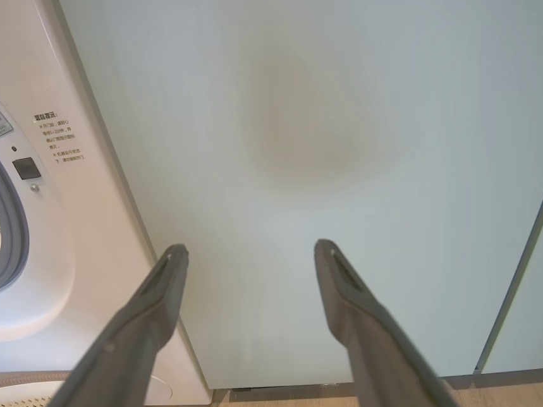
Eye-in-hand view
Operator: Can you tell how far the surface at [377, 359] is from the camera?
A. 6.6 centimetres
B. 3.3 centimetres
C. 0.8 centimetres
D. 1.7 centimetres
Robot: A. 6.6 centimetres
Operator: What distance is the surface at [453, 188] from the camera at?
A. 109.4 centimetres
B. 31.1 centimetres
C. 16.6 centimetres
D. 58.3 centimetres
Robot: B. 31.1 centimetres
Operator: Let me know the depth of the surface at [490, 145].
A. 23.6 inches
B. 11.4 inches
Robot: B. 11.4 inches
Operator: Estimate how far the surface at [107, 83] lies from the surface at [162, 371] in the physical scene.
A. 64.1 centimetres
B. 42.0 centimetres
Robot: B. 42.0 centimetres
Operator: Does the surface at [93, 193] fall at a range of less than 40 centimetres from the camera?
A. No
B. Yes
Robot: B. Yes
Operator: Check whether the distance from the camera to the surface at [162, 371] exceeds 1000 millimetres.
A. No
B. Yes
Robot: A. No
